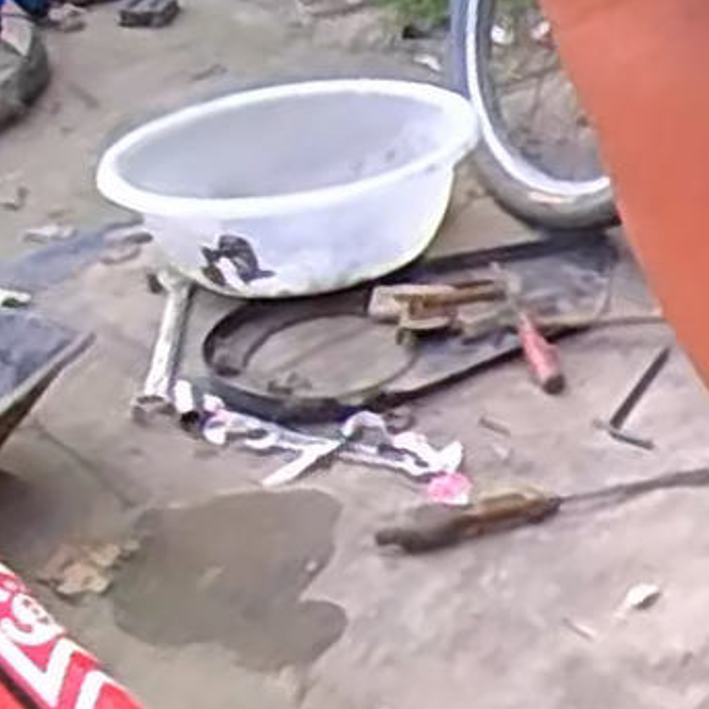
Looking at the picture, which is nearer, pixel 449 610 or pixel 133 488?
pixel 449 610

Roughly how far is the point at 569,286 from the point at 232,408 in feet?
1.02

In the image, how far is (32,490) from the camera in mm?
1184

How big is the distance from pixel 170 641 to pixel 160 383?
286 mm

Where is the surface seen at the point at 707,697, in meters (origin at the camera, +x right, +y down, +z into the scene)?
(0.206, 0.200, 0.928)

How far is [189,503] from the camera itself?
114.6 cm

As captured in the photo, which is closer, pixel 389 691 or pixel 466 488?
pixel 389 691

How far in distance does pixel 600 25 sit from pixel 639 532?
2.668ft

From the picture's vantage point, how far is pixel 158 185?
4.455 ft

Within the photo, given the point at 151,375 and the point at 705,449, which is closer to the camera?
the point at 705,449

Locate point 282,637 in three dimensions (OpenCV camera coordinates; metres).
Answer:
(-0.045, 0.177, 1.023)

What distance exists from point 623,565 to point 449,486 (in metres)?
0.14

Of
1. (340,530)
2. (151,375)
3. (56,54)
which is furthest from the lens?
(56,54)

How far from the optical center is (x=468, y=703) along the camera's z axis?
0.98 m

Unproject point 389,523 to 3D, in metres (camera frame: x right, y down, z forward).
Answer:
(0.024, 0.115, 1.097)

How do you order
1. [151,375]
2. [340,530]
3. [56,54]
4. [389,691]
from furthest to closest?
[56,54] > [151,375] > [340,530] > [389,691]

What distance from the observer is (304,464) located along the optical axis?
1156mm

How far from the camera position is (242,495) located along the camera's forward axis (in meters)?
1.14

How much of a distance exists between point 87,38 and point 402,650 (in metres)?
1.06

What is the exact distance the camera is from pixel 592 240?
140.9cm

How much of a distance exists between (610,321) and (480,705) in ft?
1.40

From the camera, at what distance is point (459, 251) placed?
4.658ft

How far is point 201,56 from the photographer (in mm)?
1878
